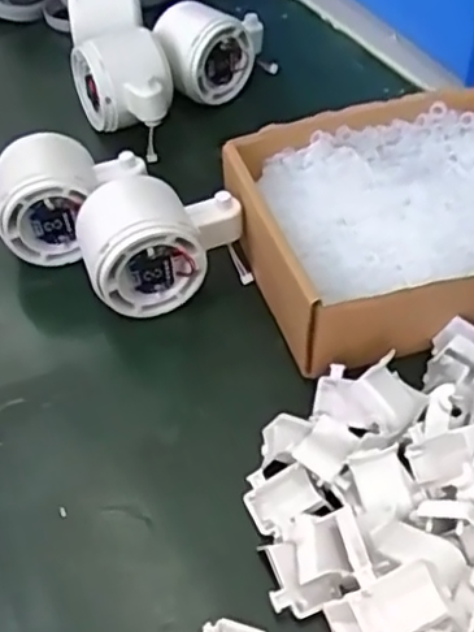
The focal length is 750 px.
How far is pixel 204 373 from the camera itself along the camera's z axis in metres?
0.373

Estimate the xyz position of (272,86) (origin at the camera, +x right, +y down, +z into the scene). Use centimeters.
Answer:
(2.5, -16.8, 55.6)

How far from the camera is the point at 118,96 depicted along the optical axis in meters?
0.472

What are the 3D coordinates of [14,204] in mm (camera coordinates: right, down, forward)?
(-114, -57, 381)

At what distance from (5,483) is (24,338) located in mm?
86

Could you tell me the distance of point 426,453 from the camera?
31.5cm

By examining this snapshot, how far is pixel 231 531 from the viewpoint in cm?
30.7

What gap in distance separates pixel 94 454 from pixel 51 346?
71mm

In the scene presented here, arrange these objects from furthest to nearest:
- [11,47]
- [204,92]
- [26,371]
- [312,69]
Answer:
[11,47], [312,69], [204,92], [26,371]

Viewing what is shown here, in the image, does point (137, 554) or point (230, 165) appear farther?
point (230, 165)

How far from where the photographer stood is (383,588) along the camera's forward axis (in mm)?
263

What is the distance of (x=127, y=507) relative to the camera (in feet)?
1.041

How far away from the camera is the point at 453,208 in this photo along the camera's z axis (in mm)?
383

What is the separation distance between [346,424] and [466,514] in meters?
0.071

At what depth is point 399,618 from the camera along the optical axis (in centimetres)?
26.0

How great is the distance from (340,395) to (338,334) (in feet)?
0.092

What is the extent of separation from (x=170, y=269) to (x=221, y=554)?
0.146m

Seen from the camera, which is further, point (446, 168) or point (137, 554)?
point (446, 168)

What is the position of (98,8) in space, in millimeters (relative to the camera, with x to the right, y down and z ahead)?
(-103, -228, 556)

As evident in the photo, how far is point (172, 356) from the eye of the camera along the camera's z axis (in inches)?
15.04

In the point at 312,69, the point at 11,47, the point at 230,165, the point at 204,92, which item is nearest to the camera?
the point at 230,165

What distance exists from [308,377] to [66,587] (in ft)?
0.477

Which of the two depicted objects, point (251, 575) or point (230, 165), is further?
point (230, 165)
